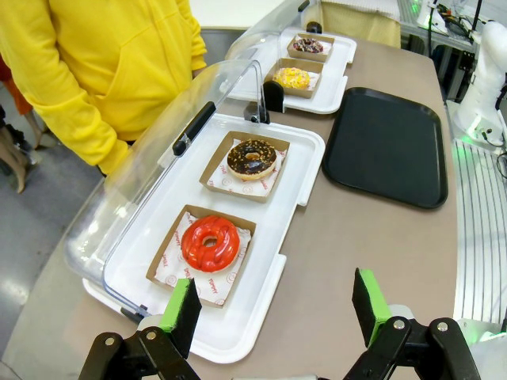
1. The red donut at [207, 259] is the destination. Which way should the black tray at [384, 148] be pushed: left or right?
left
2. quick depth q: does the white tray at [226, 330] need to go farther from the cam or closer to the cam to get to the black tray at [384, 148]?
farther
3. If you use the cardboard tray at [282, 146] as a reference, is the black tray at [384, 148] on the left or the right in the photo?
right
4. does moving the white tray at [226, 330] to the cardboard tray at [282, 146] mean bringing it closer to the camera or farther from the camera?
farther
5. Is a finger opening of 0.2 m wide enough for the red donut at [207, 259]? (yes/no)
yes
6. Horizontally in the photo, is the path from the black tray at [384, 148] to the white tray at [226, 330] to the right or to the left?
left
